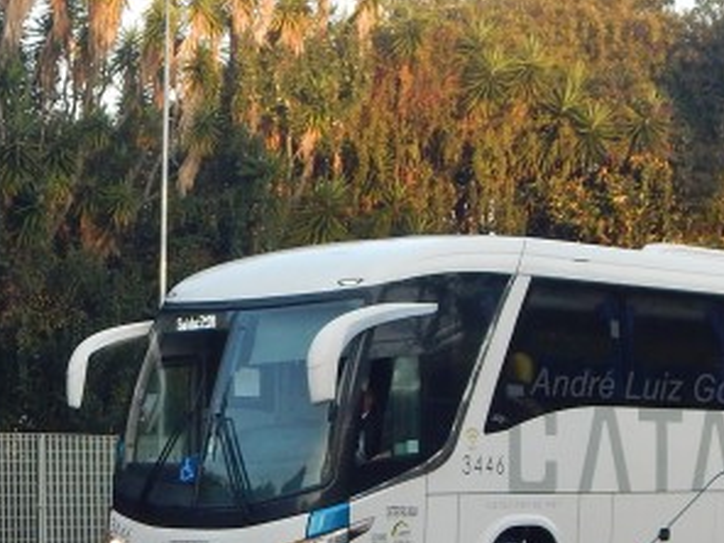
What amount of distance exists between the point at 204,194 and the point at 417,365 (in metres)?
22.9

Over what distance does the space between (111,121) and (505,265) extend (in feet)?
70.5

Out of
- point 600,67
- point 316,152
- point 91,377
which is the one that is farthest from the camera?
point 600,67

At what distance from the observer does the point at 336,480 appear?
1690 cm

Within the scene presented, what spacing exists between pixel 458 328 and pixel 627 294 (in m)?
2.20

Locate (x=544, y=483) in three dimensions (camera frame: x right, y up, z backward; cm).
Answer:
(148, -172, -1847)

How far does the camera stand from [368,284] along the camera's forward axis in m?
17.4

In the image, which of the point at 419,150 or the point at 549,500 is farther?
the point at 419,150

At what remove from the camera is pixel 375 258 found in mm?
17691

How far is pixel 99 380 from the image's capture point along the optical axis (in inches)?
1383

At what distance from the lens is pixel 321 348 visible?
16.1 m

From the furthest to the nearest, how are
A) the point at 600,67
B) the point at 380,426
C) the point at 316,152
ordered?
the point at 600,67 → the point at 316,152 → the point at 380,426

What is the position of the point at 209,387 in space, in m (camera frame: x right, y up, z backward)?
(-1.17, -0.89, -17.55)

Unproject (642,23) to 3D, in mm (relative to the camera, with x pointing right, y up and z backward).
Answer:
(6983, 6202, -56689)

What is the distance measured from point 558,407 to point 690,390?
1857mm

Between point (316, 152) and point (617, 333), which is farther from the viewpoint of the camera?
point (316, 152)

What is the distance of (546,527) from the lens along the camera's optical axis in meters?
18.4

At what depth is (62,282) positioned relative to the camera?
3681 cm

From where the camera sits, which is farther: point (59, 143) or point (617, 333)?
point (59, 143)

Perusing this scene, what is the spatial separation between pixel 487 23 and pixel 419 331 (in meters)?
31.8

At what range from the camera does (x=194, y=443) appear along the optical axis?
17394 millimetres

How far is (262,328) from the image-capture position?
57.8ft

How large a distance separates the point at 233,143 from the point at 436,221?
584 centimetres
